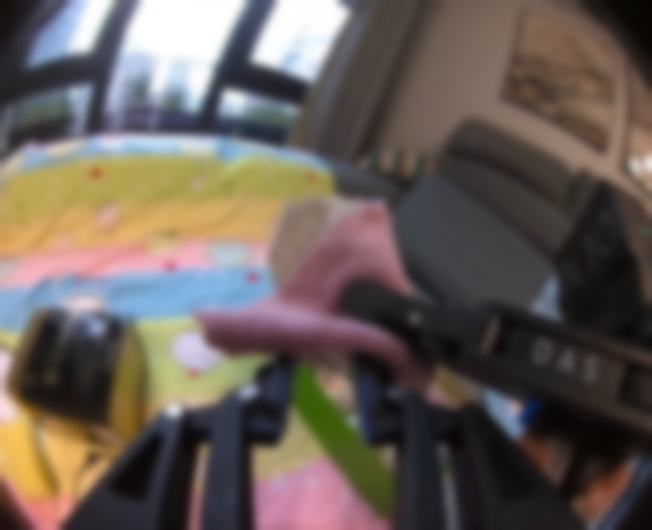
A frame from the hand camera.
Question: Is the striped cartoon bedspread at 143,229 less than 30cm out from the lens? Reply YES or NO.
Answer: NO.

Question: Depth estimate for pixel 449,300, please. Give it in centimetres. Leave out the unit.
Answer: 64.8

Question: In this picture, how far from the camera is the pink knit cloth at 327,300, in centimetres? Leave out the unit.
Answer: 12.8

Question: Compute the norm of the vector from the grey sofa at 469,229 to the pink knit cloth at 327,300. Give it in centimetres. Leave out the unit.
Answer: 72.5

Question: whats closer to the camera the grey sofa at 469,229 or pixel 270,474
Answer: pixel 270,474

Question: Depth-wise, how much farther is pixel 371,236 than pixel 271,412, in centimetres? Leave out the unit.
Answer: 6.1

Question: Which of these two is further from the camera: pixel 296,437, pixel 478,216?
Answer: pixel 478,216

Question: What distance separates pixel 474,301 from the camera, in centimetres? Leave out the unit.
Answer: 59.6

